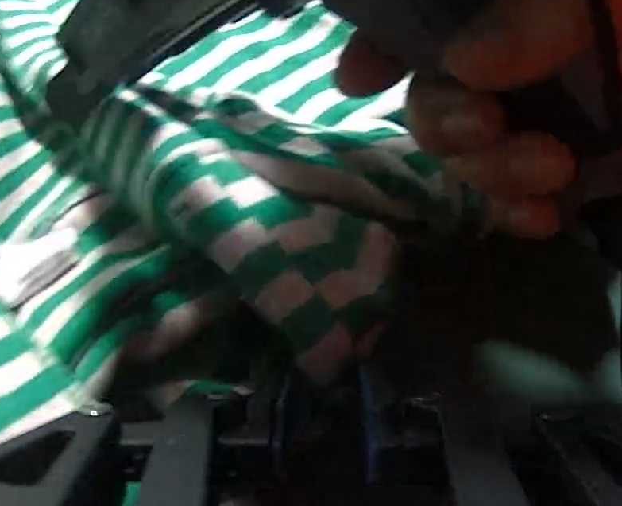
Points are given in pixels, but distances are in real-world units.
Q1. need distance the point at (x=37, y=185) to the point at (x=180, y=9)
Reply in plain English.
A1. Just about 11.4 cm.

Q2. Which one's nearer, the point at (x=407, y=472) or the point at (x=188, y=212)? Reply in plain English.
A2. The point at (x=407, y=472) is nearer the lens.

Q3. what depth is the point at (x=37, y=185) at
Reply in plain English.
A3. 20.1 cm.

